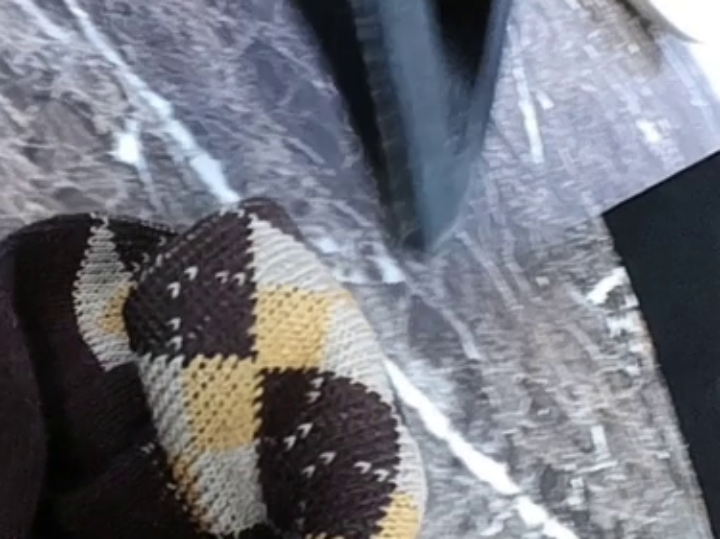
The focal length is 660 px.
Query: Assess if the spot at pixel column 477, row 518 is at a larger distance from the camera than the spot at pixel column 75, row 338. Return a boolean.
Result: true
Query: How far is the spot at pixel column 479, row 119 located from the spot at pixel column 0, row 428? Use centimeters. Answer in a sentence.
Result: It comes to 8.2 cm.
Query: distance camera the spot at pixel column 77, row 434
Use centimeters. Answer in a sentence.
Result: It's roughly 8.7 cm from the lens.
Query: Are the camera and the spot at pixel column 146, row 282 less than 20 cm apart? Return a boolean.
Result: true
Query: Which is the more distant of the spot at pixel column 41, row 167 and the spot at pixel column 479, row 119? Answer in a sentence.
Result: The spot at pixel column 41, row 167 sits farther back.
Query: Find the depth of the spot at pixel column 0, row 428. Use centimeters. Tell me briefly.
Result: Somewhere near 8.4 cm.
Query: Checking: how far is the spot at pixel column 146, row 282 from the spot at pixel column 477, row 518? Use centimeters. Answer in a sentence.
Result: My estimate is 10.8 cm.
